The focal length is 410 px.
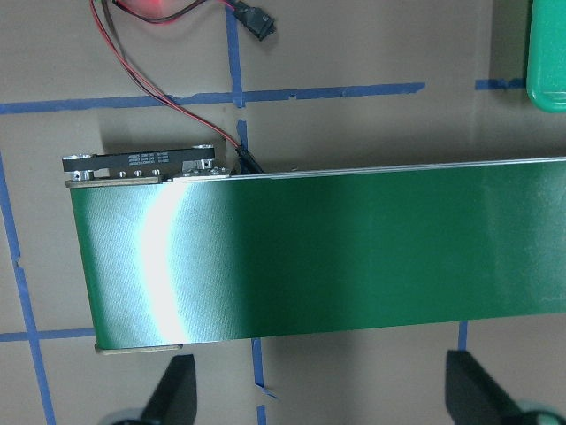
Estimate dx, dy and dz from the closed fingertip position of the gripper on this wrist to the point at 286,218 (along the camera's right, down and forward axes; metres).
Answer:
(-0.011, -0.054, 0.195)

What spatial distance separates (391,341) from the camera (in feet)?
1.551

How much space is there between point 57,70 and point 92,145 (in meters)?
0.074

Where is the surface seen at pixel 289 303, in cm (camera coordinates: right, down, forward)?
(0.4, 8.1, 37.3)

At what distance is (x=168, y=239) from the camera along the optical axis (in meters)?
0.354

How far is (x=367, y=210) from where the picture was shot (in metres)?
0.358

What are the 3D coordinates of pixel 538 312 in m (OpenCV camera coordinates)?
(0.243, 0.095, 0.394)

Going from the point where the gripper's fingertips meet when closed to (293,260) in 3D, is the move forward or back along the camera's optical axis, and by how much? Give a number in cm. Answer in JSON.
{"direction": "forward", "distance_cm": 20.4}

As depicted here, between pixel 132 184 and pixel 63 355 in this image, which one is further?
pixel 63 355

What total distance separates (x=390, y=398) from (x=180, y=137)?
384 millimetres

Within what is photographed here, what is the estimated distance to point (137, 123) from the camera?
1.311 ft

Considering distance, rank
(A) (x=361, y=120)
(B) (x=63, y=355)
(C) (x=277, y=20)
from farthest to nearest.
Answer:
(B) (x=63, y=355) > (A) (x=361, y=120) > (C) (x=277, y=20)

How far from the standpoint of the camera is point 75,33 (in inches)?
14.85

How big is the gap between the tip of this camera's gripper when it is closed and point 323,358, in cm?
33.2

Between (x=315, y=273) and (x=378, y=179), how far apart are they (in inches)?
3.94

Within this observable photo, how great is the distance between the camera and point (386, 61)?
401mm

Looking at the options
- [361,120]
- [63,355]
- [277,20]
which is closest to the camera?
[277,20]

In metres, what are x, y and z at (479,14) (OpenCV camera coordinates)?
(0.188, -0.193, 0.396)

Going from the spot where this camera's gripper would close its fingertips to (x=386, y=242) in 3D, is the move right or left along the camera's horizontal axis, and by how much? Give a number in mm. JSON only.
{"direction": "right", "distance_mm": 78}

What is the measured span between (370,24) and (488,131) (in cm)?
16.3

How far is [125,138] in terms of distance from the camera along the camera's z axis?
402mm

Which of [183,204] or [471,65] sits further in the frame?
[471,65]

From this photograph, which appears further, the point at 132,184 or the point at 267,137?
the point at 267,137

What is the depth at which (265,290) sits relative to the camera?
0.370 meters

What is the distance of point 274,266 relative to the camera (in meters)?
0.365

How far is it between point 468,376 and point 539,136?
0.390 m

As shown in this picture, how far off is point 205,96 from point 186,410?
1.059 feet
